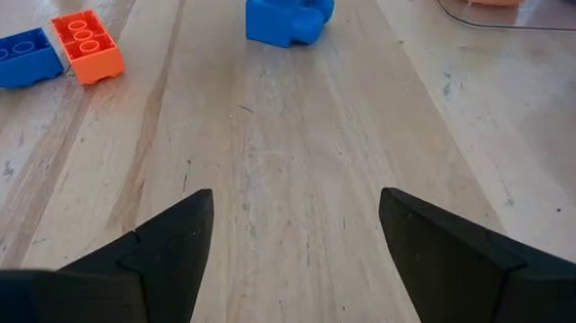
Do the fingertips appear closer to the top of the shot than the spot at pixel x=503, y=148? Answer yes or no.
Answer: No.
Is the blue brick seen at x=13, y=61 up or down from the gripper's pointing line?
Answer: Move up.
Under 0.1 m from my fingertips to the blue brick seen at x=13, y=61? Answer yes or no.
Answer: no
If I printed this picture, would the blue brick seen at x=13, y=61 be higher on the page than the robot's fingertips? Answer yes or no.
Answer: Yes.
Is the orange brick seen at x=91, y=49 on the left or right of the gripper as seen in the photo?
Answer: The answer is left.
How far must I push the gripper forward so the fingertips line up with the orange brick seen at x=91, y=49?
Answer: 0.135 m in the pointing direction.
